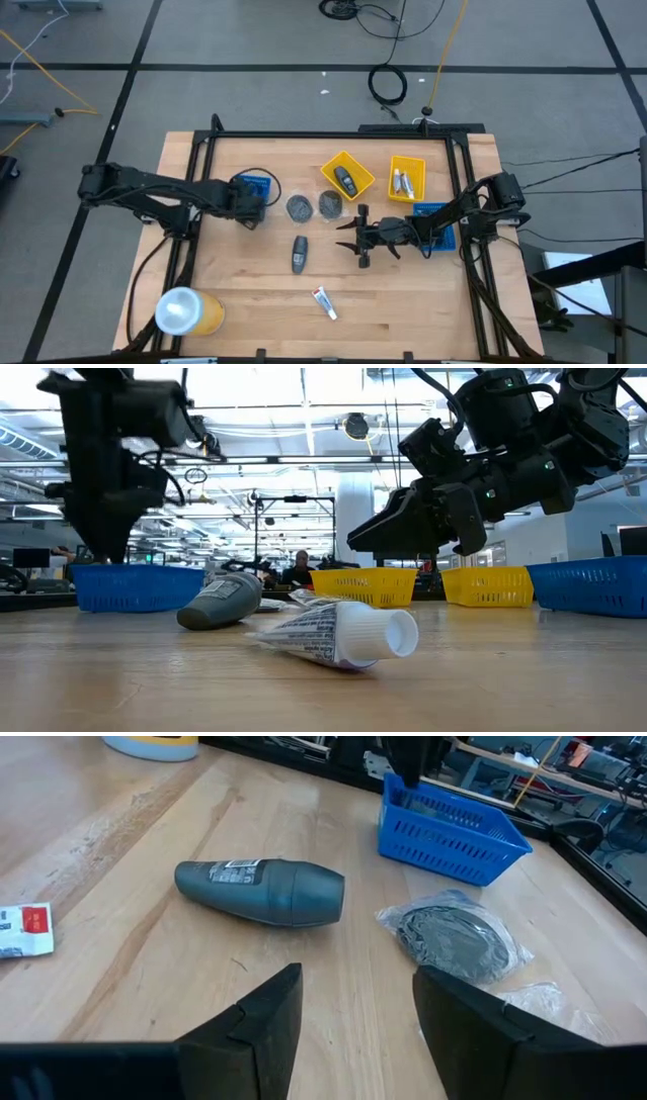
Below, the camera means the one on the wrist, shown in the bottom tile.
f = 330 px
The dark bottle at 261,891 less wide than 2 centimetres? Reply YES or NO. NO.
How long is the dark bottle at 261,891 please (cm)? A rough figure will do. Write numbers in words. Ten centimetres.
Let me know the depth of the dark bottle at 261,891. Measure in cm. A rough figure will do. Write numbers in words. Twenty centimetres.
